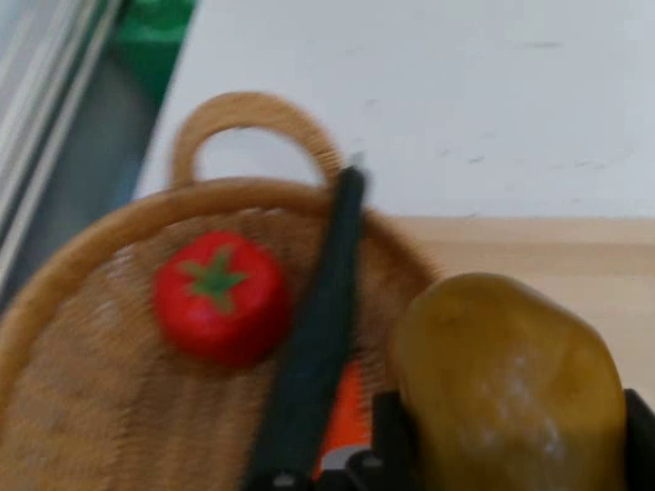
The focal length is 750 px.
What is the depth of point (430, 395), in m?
0.162
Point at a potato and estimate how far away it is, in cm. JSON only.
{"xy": [515, 403], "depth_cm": 15.3}
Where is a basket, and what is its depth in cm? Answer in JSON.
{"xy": [67, 398], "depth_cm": 43.8}
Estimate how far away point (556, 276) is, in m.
0.469
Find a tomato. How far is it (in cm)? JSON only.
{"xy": [219, 296], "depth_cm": 41.1}
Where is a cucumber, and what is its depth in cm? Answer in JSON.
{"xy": [310, 361], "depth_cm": 37.2}
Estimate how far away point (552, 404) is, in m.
0.153
